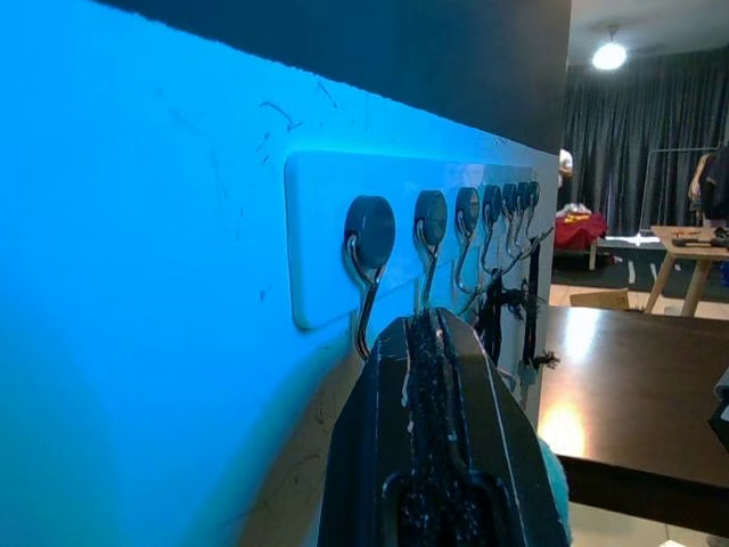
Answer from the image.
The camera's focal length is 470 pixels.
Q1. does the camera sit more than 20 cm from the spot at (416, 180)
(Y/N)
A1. N.

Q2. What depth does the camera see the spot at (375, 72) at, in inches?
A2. 4.7 in.

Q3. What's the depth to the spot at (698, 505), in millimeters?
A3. 473 mm.

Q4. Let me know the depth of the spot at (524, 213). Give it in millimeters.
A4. 306 mm.

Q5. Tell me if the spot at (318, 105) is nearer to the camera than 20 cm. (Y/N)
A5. Y.

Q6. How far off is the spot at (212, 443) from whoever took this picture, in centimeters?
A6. 8.0 cm.

